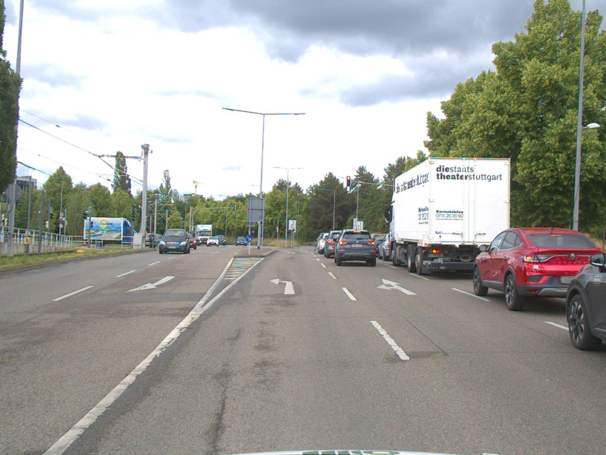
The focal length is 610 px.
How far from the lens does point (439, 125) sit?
151 ft

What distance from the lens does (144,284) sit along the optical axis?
1636 cm

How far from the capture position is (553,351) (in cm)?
766

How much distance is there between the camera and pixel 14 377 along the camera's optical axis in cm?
637

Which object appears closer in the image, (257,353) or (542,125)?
(257,353)

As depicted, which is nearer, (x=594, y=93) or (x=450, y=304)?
(x=450, y=304)

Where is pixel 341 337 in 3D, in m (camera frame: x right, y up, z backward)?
(0.54, -1.48, -8.59)

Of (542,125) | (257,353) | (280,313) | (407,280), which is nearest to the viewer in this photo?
(257,353)

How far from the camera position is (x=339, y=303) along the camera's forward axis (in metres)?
12.5

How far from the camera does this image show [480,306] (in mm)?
12225

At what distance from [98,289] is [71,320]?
5.02 metres

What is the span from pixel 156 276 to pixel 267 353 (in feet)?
40.9

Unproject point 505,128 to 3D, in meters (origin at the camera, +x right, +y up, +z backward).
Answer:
(9.26, 4.31, -27.67)

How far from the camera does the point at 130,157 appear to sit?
4941 centimetres

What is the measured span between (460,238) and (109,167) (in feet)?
132

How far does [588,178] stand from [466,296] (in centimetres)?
1664

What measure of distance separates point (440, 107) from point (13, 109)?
32.7 metres

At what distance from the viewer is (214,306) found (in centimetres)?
1189

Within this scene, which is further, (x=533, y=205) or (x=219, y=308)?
(x=533, y=205)

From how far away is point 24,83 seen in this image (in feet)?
67.4

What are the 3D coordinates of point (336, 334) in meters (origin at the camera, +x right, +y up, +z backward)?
(0.49, -1.49, -8.90)

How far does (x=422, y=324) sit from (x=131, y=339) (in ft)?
14.6

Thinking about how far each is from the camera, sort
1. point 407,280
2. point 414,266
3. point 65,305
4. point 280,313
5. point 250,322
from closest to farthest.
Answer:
1. point 250,322
2. point 280,313
3. point 65,305
4. point 407,280
5. point 414,266
